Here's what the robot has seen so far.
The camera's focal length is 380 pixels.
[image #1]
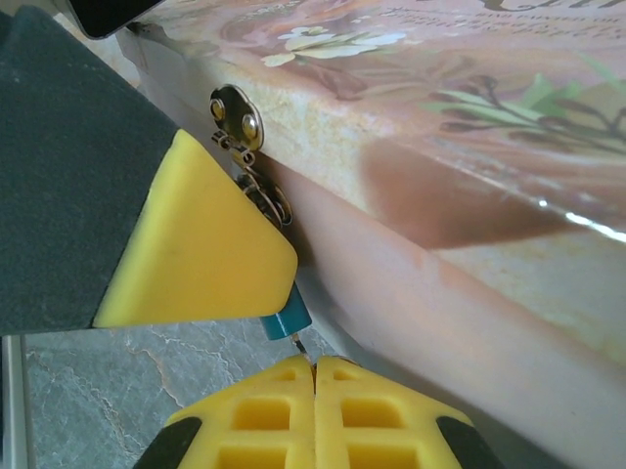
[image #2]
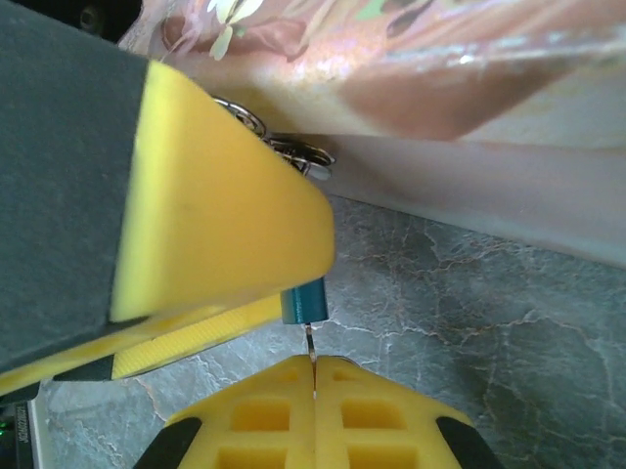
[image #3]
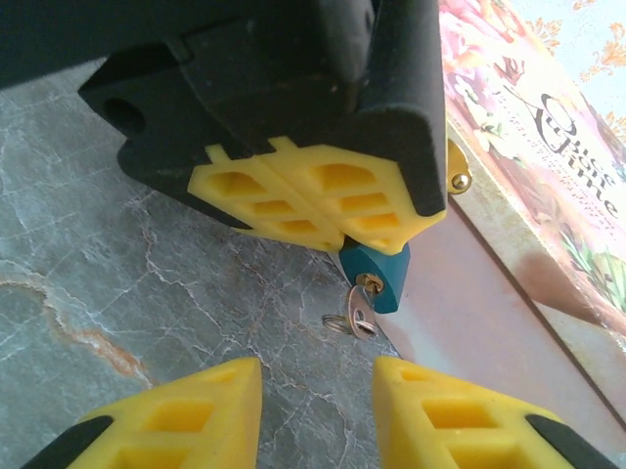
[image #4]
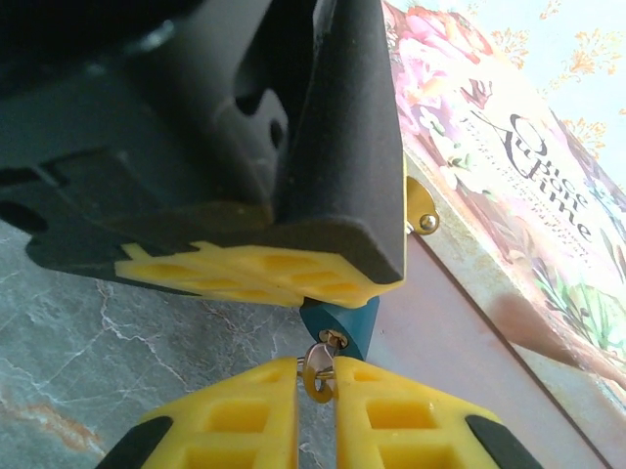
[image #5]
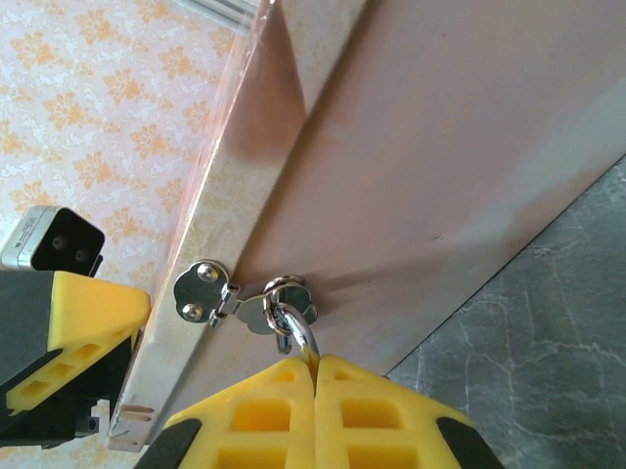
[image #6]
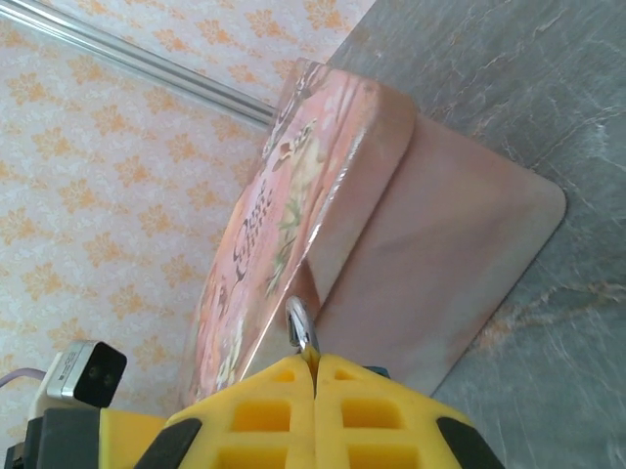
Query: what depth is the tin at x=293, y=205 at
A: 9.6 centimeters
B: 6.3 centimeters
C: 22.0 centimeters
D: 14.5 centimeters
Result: D
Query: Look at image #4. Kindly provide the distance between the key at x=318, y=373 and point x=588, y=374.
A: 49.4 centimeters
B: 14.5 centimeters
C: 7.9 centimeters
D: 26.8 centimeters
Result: C
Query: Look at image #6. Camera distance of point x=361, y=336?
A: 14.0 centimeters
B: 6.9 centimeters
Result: A
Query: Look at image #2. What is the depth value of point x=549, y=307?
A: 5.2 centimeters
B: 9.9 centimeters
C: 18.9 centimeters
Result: B
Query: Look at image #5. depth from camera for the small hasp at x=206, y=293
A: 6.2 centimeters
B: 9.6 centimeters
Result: B
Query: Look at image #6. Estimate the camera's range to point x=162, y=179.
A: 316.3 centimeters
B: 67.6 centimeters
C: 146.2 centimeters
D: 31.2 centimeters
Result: B
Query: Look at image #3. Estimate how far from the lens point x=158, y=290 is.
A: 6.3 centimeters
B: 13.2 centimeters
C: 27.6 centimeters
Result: B
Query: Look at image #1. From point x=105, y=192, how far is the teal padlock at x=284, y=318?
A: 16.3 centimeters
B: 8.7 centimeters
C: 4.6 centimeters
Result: C
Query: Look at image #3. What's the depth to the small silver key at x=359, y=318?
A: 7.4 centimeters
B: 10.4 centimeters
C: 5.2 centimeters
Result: B
